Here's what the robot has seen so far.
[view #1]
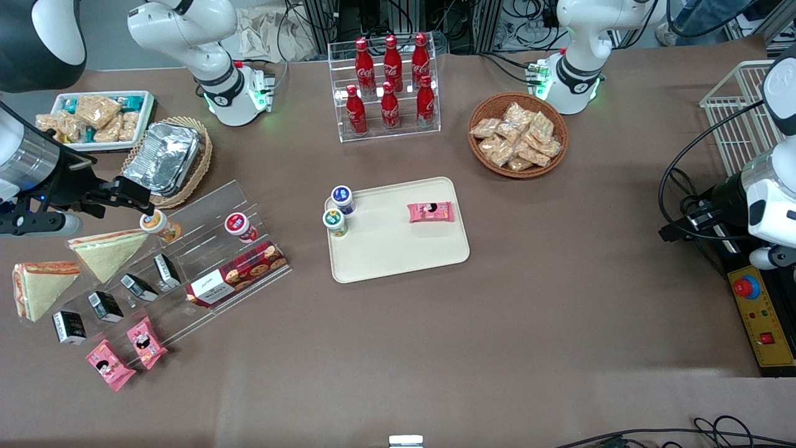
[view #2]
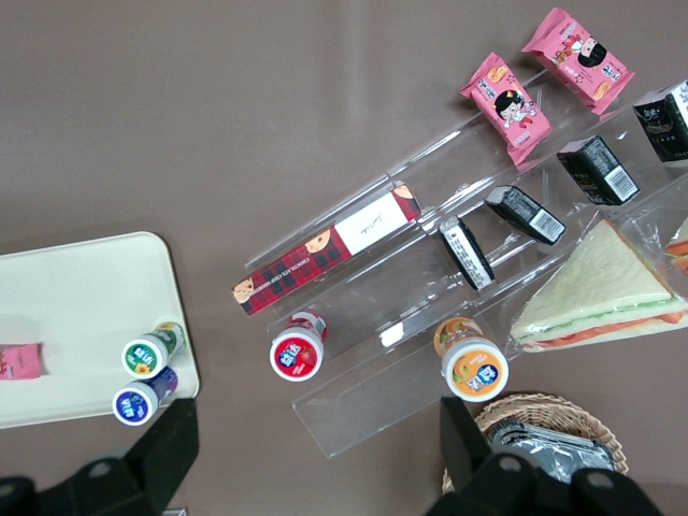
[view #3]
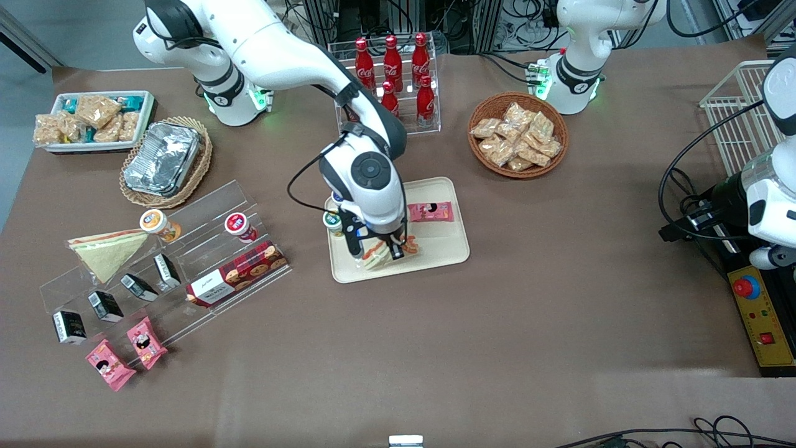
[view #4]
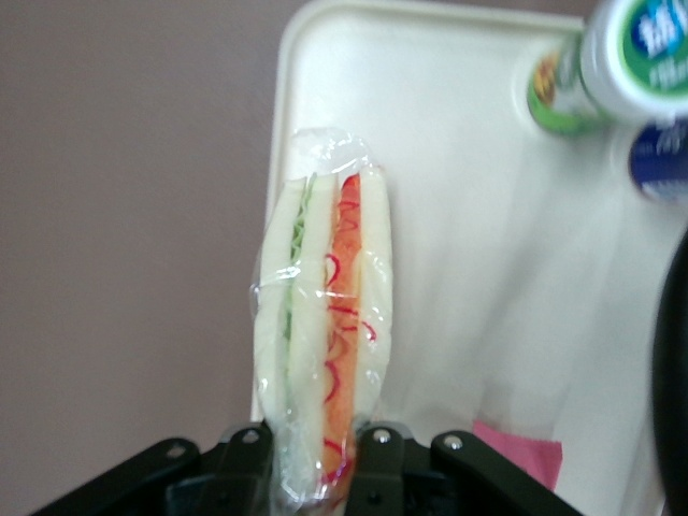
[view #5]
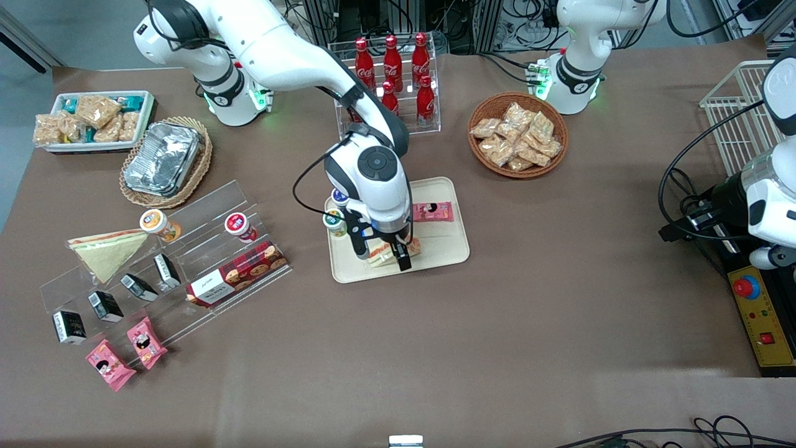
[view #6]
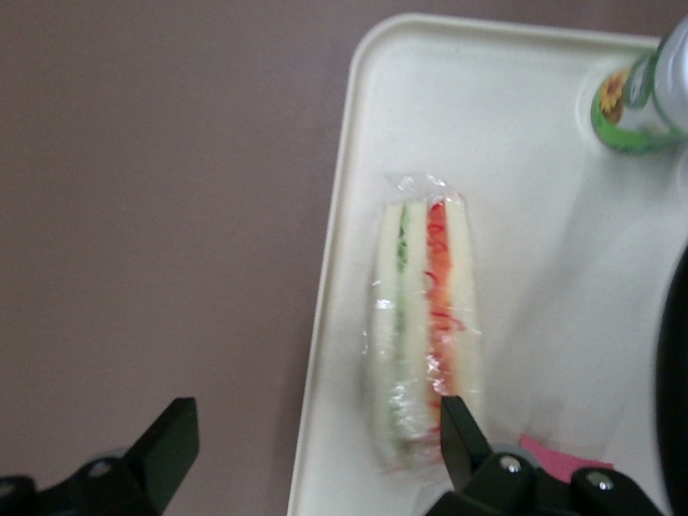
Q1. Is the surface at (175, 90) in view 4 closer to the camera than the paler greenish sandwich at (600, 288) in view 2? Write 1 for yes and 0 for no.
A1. 1

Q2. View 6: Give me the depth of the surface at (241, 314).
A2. 28.2 cm.

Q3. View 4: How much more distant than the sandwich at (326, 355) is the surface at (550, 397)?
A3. 13.1 cm.

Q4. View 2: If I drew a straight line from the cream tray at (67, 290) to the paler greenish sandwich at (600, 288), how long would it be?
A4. 68.7 cm.

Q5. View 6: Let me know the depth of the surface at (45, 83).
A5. 27.9 cm.

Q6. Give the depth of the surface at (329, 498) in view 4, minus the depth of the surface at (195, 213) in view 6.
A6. -16.6 cm.

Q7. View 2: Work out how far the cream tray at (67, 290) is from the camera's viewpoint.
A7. 61.0 cm.

